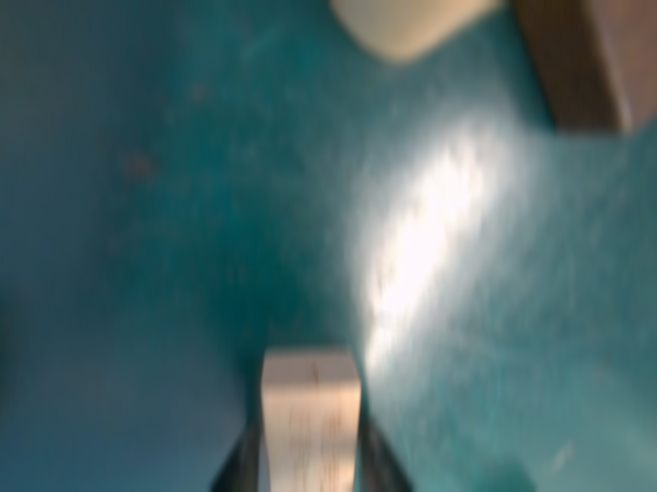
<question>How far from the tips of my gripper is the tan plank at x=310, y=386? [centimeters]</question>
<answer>It measures 3 cm.</answer>
